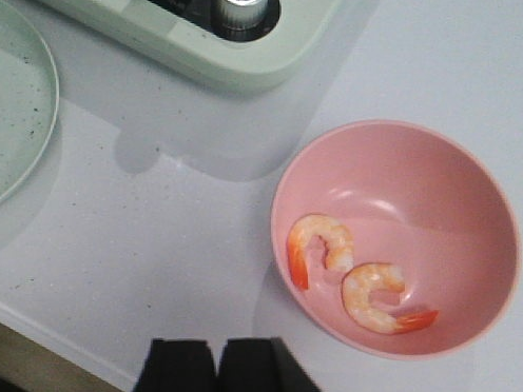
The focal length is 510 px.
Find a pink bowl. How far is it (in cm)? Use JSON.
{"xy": [423, 209], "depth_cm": 32.1}
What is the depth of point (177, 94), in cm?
36.1
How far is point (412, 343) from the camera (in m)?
0.278
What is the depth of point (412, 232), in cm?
32.4
